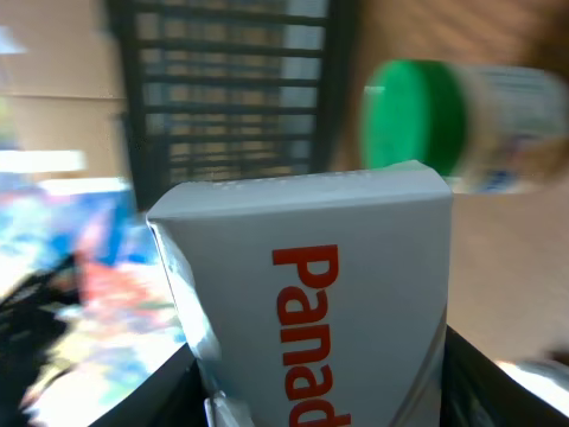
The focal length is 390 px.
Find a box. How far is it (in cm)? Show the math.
Position in the image: (305, 256)
Opposite edges: (173, 294), (446, 294)
Apparent size = 446 − 173 = 273 px
Real size ≈ 5.1 cm
Depth = focal length × real size ÷ apparent size = 390 × 5.1 ÷ 273 = 7.3 cm
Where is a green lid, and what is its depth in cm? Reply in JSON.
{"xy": [415, 107], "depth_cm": 16.6}
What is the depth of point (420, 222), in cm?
6.7
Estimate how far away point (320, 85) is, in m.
0.49
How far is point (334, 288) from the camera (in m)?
0.07
